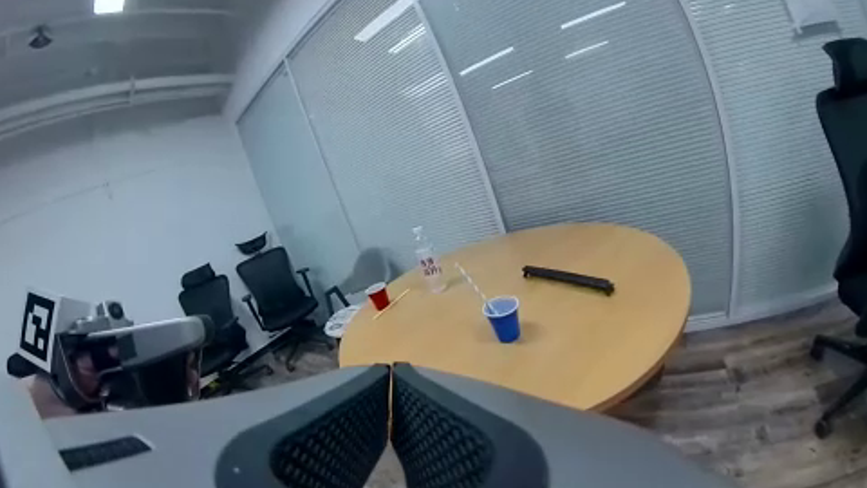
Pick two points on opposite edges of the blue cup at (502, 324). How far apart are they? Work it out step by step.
Real size: about 9.3 cm
Opposite edges: (500, 297), (504, 342)
Size in the image = sqrt((504 - 500)^2 + (342 - 297)^2) = 45 px
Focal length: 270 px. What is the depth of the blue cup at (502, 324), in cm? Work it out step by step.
Depth = focal length * real size / size in the image = 270 * 9.3 / 45 = 55.8 cm
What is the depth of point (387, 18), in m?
1.291
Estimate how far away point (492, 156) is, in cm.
127.5
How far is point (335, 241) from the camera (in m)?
2.213
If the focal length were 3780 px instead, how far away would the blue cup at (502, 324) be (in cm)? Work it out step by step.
Depth = focal length * real size / size in the image = 3780 * 9.3 / 45 = 781.2 cm
